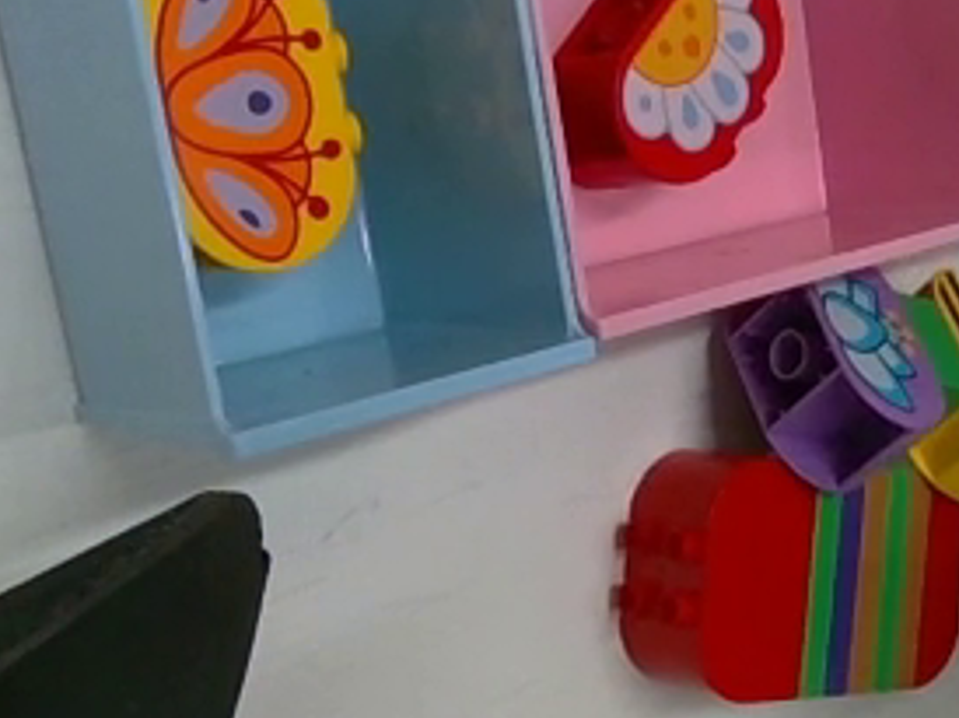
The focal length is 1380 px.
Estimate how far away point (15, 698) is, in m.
0.098
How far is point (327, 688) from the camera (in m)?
0.310
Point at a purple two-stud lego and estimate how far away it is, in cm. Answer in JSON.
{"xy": [831, 362], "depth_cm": 35.7}
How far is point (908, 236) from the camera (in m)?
0.326
